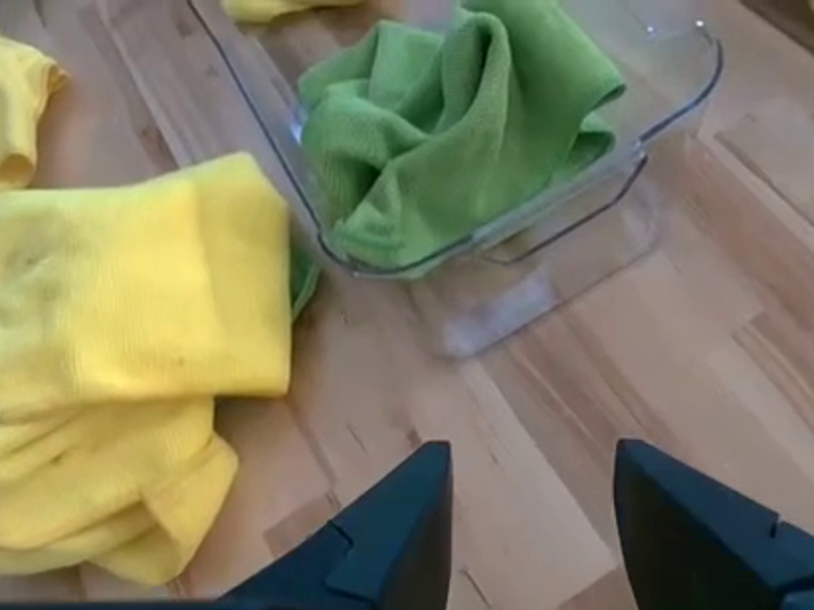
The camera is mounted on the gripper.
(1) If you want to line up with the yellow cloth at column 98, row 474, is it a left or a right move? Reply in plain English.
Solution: Left, judging by the image.
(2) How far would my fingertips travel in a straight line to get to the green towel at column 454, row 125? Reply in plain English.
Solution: roughly 21.9 cm
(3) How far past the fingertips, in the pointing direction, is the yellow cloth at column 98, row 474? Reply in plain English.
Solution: 15.3 cm more.
